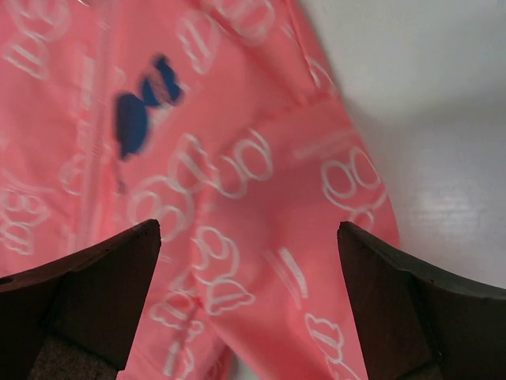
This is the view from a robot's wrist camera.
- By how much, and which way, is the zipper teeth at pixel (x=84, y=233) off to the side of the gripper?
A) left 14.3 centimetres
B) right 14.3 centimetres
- A
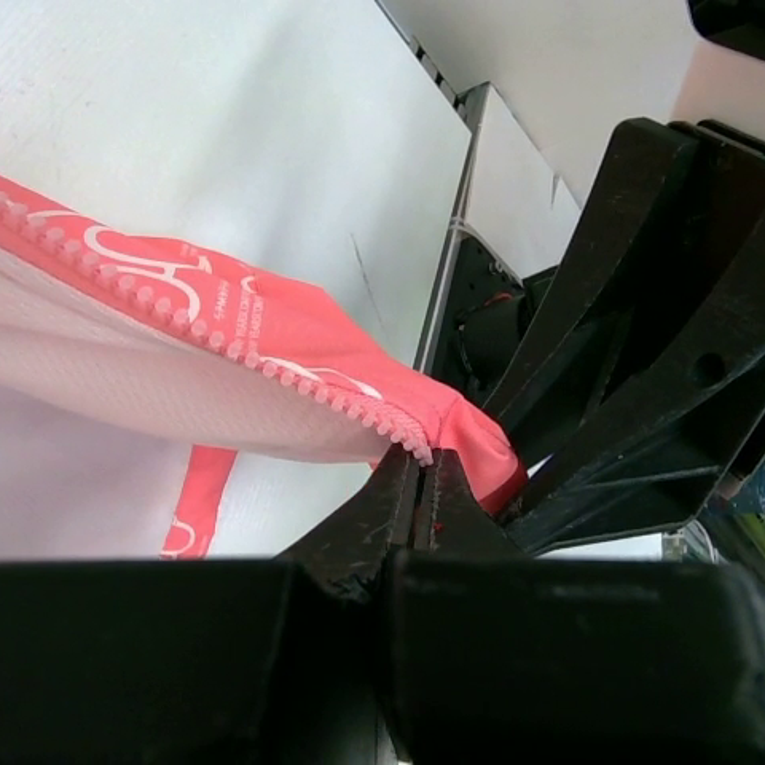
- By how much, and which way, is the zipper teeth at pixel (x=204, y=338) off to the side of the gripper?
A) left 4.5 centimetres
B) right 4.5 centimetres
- A
